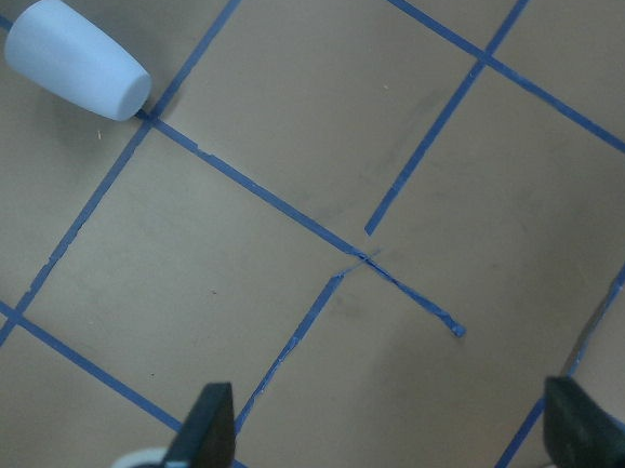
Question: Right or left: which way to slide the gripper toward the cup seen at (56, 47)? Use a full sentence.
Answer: The cup seen at (56, 47) is positioned to the gripper's left.

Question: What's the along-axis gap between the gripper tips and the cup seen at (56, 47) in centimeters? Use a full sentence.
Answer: Ignoring sideways offset, the cup seen at (56, 47) is ahead of the fingertips along the approach axis by 29.2 centimeters.

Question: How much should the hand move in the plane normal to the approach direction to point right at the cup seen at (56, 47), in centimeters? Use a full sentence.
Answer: To center the cup seen at (56, 47) on the tool axis, the gripper moves 26.9 centimeters left and 17.1 centimeters up.

